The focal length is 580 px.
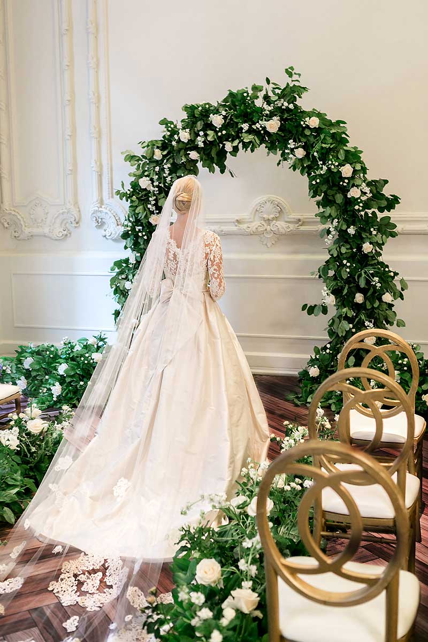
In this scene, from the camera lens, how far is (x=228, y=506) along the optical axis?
94.5 inches

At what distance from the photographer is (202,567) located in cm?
170

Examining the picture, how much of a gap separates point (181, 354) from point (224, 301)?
2.82m

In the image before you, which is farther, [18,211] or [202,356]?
[18,211]

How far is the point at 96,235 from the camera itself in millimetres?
6164

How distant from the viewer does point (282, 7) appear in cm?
540

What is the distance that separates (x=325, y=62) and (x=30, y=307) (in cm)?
398

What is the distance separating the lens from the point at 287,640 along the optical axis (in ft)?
4.61

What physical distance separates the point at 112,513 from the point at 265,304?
11.0 feet

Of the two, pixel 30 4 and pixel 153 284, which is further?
pixel 30 4

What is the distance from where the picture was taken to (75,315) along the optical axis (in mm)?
6332

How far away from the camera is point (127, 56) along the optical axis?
5852 mm

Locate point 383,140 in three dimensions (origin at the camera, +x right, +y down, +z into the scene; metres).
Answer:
(1.57, -1.67, 5.32)

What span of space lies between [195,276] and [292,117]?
6.79 ft

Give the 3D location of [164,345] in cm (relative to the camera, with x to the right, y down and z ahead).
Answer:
(-27, 13, 310)

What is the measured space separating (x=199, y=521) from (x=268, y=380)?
342cm

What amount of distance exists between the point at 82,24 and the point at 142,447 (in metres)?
4.82

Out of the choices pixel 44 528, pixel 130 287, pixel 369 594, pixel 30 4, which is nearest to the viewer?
pixel 369 594

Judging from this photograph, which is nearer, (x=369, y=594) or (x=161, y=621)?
(x=369, y=594)

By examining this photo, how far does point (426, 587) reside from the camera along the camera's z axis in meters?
2.32

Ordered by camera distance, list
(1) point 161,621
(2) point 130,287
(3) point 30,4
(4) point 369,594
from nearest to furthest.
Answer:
(4) point 369,594, (1) point 161,621, (2) point 130,287, (3) point 30,4

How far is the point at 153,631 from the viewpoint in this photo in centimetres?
178

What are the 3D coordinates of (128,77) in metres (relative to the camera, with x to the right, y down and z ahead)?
(-0.88, -2.49, 5.88)
